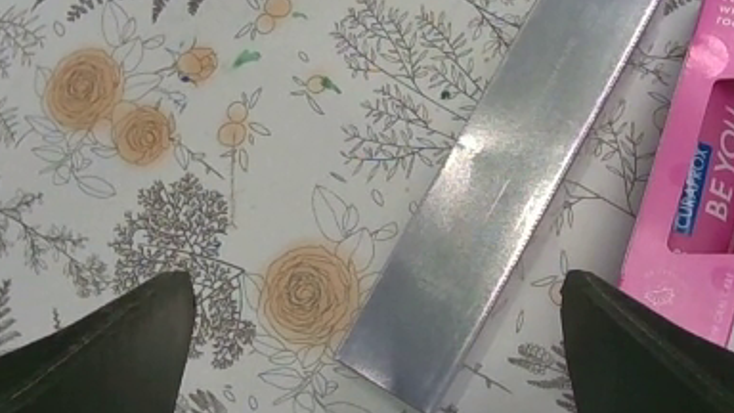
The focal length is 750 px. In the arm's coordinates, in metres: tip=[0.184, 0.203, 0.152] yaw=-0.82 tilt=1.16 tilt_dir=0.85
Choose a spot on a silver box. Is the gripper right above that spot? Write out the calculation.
Silver box: pixel (453, 259)
Spot straight below the gripper: (445, 333)
Offset right in the picture ≈ 0.003 m
Offset up in the picture ≈ 0.024 m
Picture right, in the arm's axes = (cos(yaw), sin(yaw)) = (cos(-0.82), sin(-0.82)) = (0.682, -0.731)
Picture up, in the arm's axes = (-sin(yaw), cos(yaw)) = (0.731, 0.682)
Move = offset right * picture right + offset up * picture up = 0.003 * (0.682, -0.731) + 0.024 * (0.731, 0.682) = (0.020, 0.014) m
New position = tip + move = (0.184, 0.203) + (0.020, 0.014) = (0.204, 0.217) m
Length of the move = sqrt(0.020^2 + 0.014^2) = 0.024 m
Lined up (within 0.02 m)? 0.024 >= 0.02, so no
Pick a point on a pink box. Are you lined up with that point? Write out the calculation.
Pink box: pixel (689, 260)
Spot straight below the gripper: (445, 333)
Offset right in the picture ≈ 0.076 m
Offset up in the picture ≈ 0.023 m
Picture right, in the arm's axes = (cos(yaw), sin(yaw)) = (cos(-0.82), sin(-0.82)) = (0.682, -0.731)
Picture up, in the arm's axes = (-sin(yaw), cos(yaw)) = (0.731, 0.682)
Move = offset right * picture right + offset up * picture up = 0.076 * (0.682, -0.731) + 0.023 * (0.731, 0.682) = (0.069, -0.040) m
New position = tip + move = (0.184, 0.203) + (0.069, -0.040) = (0.253, 0.163) m
Length of the move = sqrt(0.069^2 + (-0.040)^2) = 0.080 m
Lined up (within 0.02 m)? 0.080 >= 0.02, so no
